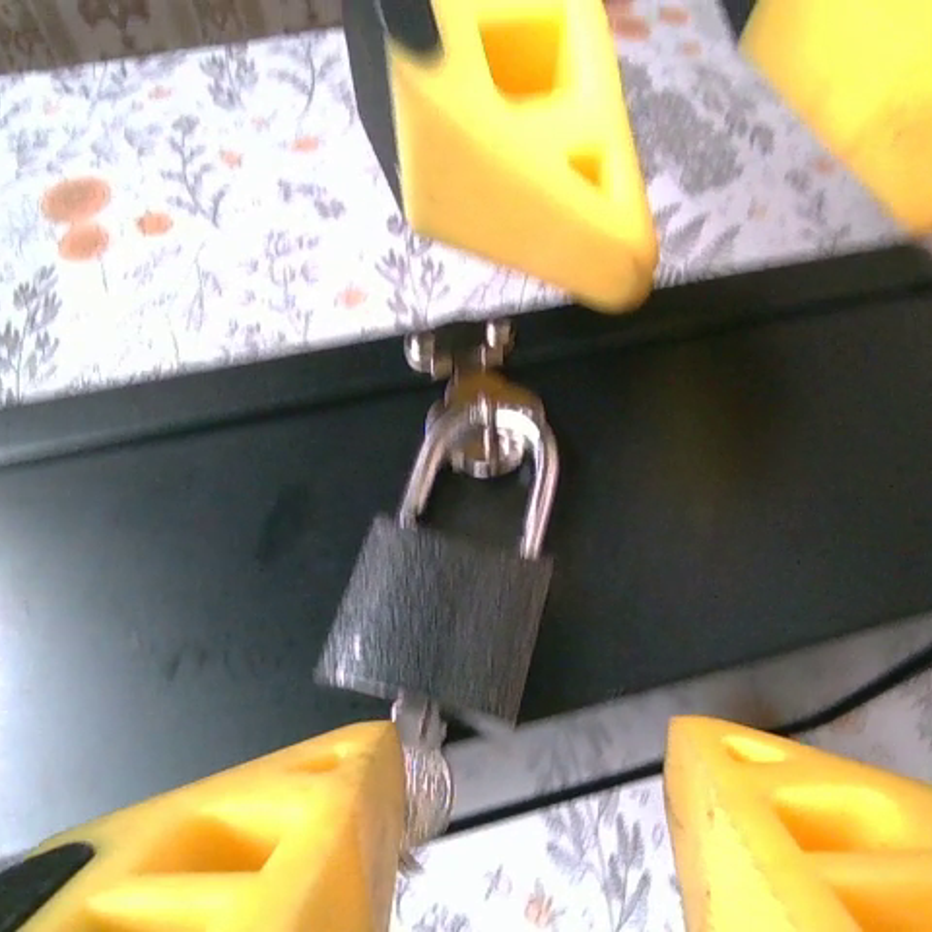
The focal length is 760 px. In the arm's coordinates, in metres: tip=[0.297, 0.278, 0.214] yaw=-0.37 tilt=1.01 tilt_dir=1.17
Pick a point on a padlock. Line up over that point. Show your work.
Padlock: at (439, 610)
Going straight down, the gripper lands at: (506, 880)
Gap right in the picture ≈ -0.013 m
Gap up in the picture ≈ 0.025 m
Picture right, in the arm's axes = (cos(yaw), sin(yaw)) = (cos(-0.37), sin(-0.37)) = (0.932, -0.362)
Picture up, in the arm's axes = (-sin(yaw), cos(yaw)) = (0.362, 0.932)
Move = gap right × picture right + gap up × picture up = -0.013 × (0.932, -0.362) + 0.025 × (0.362, 0.932) = (-0.003, 0.028) m
New position = tip + move = (0.297, 0.278) + (-0.003, 0.028) = (0.294, 0.306) m
Distance to move = √((-0.003)² + 0.028²) = 0.028 m
Lined up already (within 0.02 m)? 0.028 ≥ 0.02, so no
